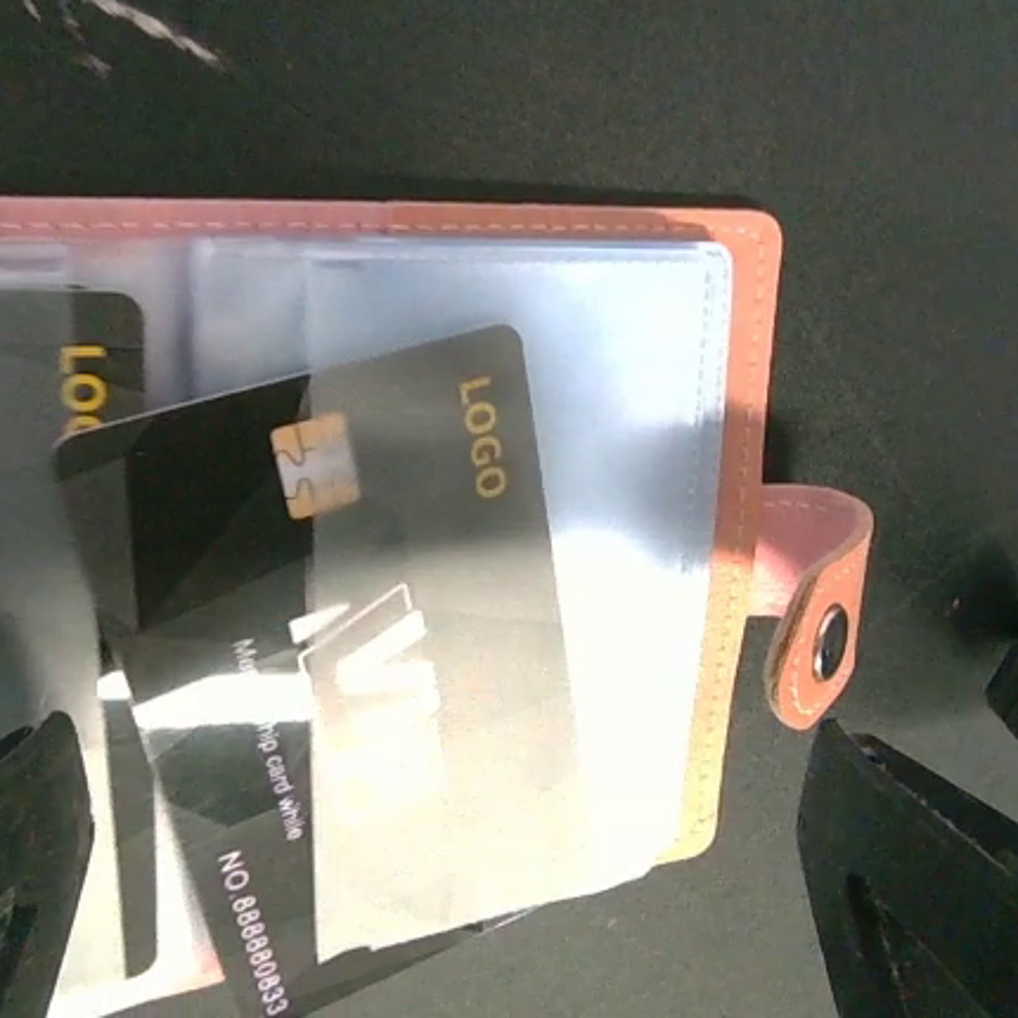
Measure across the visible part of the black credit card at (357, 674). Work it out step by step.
Actual span ~ 5.4 cm
Endpoints: (145, 737), (557, 617)
Apparent span = sqrt((557 - 145)**2 + (737 - 617)**2) = 429 px
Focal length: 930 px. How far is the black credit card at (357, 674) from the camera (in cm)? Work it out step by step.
Depth = focal length * actual span / apparent span = 930 * 5.4 / 429 = 11.7 cm
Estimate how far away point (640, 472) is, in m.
0.123
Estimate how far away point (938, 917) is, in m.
0.069
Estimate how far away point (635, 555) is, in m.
0.126
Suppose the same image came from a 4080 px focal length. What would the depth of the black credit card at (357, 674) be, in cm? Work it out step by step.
Depth = focal length * actual span / apparent span = 4080 * 5.4 / 429 = 51.4 cm
